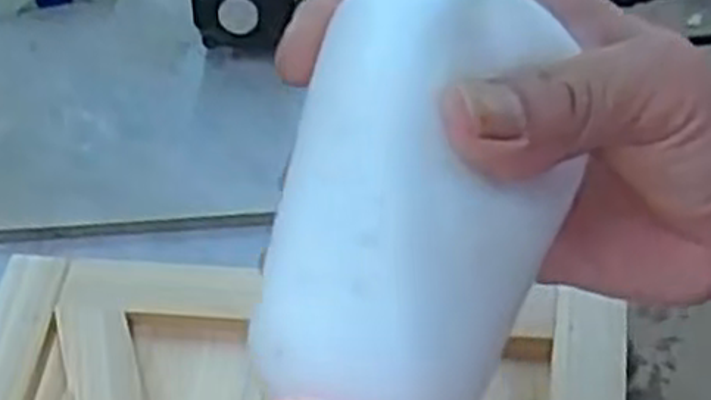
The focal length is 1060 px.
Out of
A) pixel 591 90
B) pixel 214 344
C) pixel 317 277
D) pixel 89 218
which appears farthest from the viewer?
pixel 89 218

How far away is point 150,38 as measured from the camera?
0.585 meters

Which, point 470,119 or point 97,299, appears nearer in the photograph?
point 470,119

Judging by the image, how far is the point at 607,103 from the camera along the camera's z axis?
0.729 feet

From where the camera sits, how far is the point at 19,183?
1.636 feet

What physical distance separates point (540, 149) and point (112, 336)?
25.7 centimetres

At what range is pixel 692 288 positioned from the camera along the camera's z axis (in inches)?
10.71

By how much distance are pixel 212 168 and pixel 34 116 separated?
0.345ft

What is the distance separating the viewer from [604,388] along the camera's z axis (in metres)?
0.380

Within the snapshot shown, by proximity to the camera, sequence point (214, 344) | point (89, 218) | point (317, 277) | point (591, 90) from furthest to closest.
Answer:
point (89, 218) → point (214, 344) → point (591, 90) → point (317, 277)

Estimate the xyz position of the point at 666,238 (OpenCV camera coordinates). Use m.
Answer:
(0.078, 0.010, 0.266)

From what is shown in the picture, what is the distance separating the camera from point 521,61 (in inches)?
8.81

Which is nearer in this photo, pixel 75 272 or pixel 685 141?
pixel 685 141

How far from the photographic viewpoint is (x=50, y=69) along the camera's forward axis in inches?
22.35

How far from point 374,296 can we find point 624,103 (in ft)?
0.227

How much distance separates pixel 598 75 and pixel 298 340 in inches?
3.37

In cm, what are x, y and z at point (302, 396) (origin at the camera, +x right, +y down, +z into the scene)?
(-1.0, 3.7, 20.0)

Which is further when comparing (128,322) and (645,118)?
(128,322)

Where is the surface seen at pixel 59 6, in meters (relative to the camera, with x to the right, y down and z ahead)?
(-0.169, -0.110, 0.605)

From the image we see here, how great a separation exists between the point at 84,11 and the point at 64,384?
26.6 cm

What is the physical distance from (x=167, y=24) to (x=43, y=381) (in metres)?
0.246

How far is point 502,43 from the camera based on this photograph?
0.224 m

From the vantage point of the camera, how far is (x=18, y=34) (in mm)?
595
